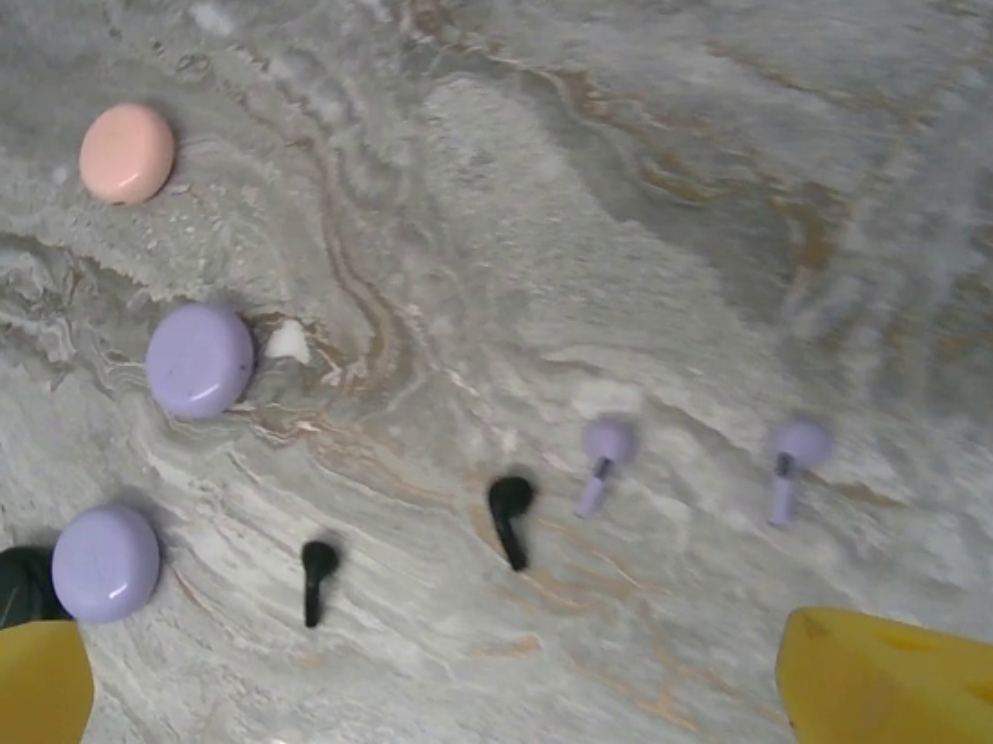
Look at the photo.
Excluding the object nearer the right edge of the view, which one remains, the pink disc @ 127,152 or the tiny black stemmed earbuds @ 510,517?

the pink disc

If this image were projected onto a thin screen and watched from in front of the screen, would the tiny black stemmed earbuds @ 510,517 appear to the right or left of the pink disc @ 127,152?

right

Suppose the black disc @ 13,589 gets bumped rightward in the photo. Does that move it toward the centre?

yes

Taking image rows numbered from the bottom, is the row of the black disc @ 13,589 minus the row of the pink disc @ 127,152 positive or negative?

negative

